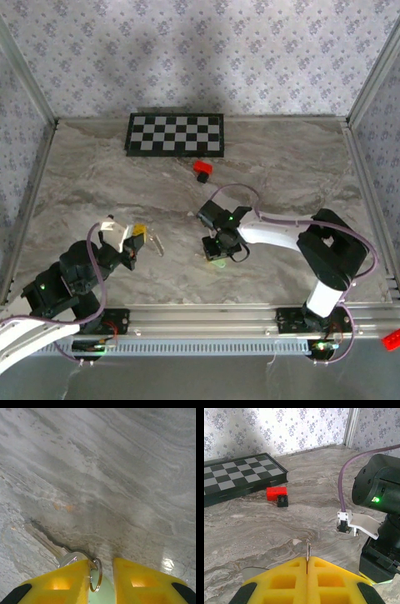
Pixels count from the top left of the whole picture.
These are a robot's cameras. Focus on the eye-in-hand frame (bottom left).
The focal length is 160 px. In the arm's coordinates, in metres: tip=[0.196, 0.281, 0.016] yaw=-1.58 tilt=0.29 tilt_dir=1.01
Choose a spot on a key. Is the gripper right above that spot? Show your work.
Key: at (44, 540)
Going straight down, the gripper lands at: (102, 564)
Error right in the picture ≈ -0.037 m
Error up in the picture ≈ 0.012 m
Picture right, in the arm's axes = (cos(yaw), sin(yaw)) = (cos(-1.58), sin(-1.58)) = (-0.009, -1.000)
Picture up, in the arm's axes = (-sin(yaw), cos(yaw)) = (1.000, -0.009)
Move = error right × picture right + error up × picture up = -0.037 × (-0.009, -1.000) + 0.012 × (1.000, -0.009) = (0.012, 0.037) m
Target = tip + move = (0.196, 0.281) + (0.012, 0.037) = (0.208, 0.318) m
Distance to move = √(0.012² + 0.037²) = 0.039 m
Lined up (within 0.02 m)? 0.039 ≥ 0.02, so no
